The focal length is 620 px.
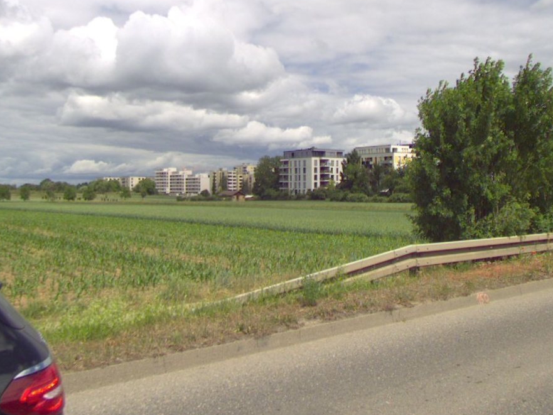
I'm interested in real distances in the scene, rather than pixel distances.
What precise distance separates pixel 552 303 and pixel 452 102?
3766 mm

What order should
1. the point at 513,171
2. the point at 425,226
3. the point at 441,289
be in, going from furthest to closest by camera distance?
the point at 513,171
the point at 425,226
the point at 441,289

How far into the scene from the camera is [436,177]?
10.6 meters

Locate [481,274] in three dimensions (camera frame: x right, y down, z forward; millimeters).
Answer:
(2967, 926, 9242)

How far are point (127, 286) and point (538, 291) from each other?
36.0 ft

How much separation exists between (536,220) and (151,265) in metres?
11.1

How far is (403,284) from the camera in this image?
8044 mm

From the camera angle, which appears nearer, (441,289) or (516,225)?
(441,289)

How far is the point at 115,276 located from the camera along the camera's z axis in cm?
1952

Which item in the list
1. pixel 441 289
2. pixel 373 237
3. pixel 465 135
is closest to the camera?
pixel 441 289

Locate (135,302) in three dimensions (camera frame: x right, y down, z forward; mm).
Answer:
(-3127, 2038, 13725)

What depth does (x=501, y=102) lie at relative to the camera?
418 inches

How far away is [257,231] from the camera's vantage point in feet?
122

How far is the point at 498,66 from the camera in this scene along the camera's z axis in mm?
10523

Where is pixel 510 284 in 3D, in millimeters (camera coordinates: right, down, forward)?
(3268, 1037, 8908)

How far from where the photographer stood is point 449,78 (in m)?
11.9

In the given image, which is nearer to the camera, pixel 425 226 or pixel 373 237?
pixel 425 226

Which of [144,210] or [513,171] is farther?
[144,210]

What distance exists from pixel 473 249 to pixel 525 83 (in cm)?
302

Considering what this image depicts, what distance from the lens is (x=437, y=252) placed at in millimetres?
9356

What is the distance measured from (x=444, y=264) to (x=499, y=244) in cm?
161

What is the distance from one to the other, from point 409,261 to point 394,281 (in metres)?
0.72

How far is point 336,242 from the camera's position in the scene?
97.8ft
